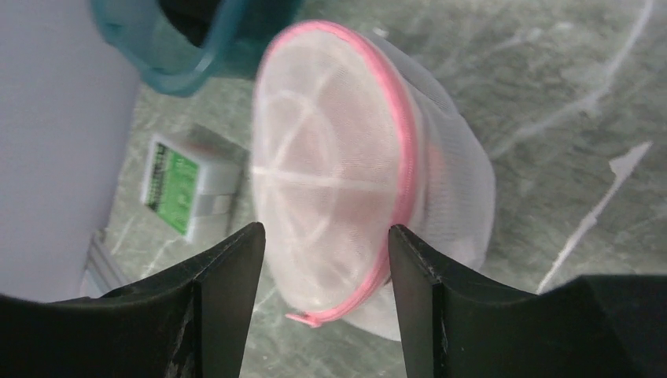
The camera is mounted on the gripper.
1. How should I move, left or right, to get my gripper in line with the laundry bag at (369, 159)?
Right
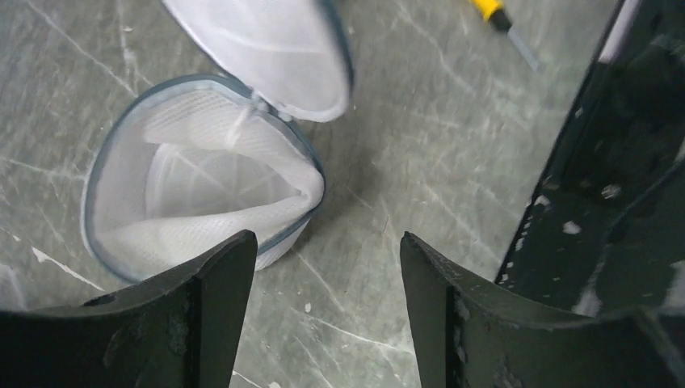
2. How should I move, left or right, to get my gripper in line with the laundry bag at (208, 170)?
Left
